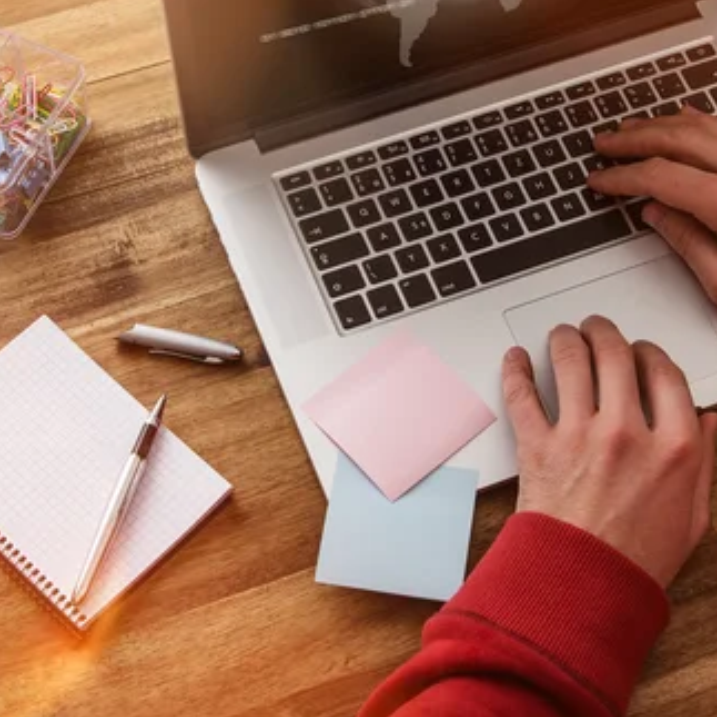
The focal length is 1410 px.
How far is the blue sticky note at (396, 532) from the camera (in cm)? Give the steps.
Edges: (325, 516), (471, 538)
Real span across the view: about 10.0 cm
Span in the image = sqrt((471 - 325)^2 + (538 - 516)^2) = 148 px
Distance from the camera = focal length * real span / span in the image = 1410 * 10.0 / 148 = 95.3 cm
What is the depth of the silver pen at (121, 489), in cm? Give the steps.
Edges: (166, 396), (72, 608)
Real span across the view: about 15.8 cm
Span in the image = sqrt((166 - 72)^2 + (608 - 396)^2) = 232 px
Distance from the camera = focal length * real span / span in the image = 1410 * 15.8 / 232 = 96.0 cm
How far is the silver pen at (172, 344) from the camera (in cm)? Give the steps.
Edges: (119, 333), (243, 357)
Real span across the view: about 9.1 cm
Span in the image = sqrt((243 - 119)^2 + (357 - 333)^2) = 126 px
Distance from the camera = focal length * real span / span in the image = 1410 * 9.1 / 126 = 101.8 cm
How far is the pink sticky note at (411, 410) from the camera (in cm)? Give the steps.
Edges: (347, 456), (452, 369)
Real span across the view: about 9.7 cm
Span in the image = sqrt((452 - 347)^2 + (456 - 369)^2) = 136 px
Distance from the camera = focal length * real span / span in the image = 1410 * 9.7 / 136 = 100.6 cm
